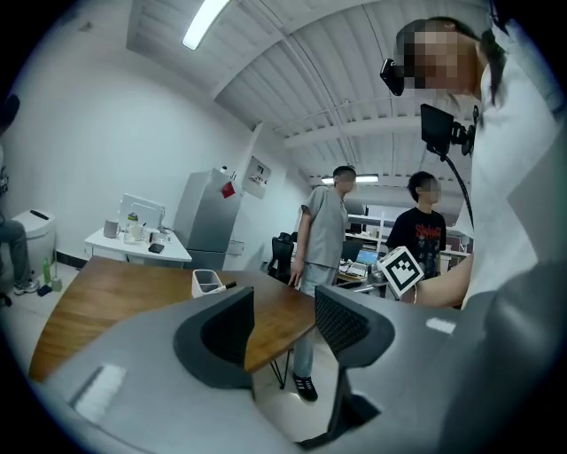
Let me know the depth of the spot at (330, 253). Roughly is fine.
Roughly 3 ft
Given the spot at (190, 129) and the spot at (368, 218), return the one farther from the camera.
The spot at (368, 218)
Determine the distance from the spot at (174, 173) to the spot at (366, 152). Roughly is fine.
Roughly 10 ft
Determine whether the spot at (278, 177) is positioned farther from the camera than the spot at (174, 173).
Yep
the camera and the spot at (366, 152) more than 10 ft apart?
Nope
Please give distance of the spot at (322, 216) from the spot at (278, 177). Roughly is fine.
Roughly 6 ft
